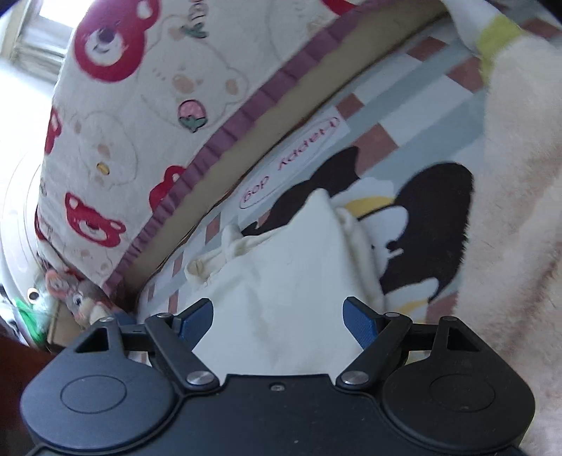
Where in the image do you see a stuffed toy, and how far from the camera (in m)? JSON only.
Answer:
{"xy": [79, 298], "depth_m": 0.841}

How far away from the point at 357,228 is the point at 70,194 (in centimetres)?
80.2

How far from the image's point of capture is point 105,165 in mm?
549

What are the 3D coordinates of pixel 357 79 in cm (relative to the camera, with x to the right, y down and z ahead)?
(15.6, -32.2, 42.0)

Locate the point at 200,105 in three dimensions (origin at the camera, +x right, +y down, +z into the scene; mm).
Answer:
(-155, -284, 464)

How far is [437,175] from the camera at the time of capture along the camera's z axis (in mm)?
246

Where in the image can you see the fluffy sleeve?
(519, 182)

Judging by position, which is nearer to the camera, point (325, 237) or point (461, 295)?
point (461, 295)

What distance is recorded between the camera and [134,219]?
2.319ft

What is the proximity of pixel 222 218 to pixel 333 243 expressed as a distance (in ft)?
1.313

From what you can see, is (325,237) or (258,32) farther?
(258,32)

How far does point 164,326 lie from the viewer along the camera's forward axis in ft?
0.275

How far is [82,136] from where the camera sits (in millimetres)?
480

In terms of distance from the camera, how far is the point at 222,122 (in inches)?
19.73

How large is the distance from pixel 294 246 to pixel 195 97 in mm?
370

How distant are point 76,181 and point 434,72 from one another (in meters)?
0.870

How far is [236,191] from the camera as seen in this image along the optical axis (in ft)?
2.030

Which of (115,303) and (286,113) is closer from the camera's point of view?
(286,113)

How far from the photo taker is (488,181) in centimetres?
19.6
